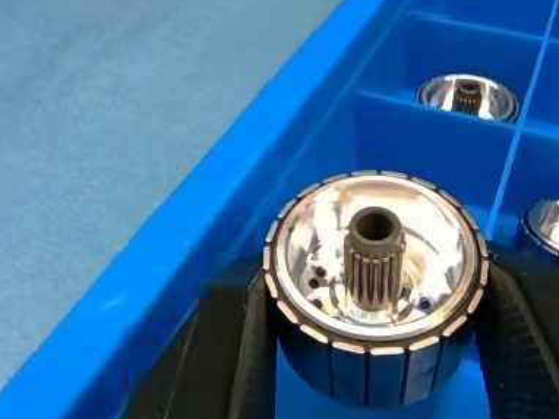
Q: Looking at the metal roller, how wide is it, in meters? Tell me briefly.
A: A grasp on the metal roller requires a jaw opening of about 0.034 meters.
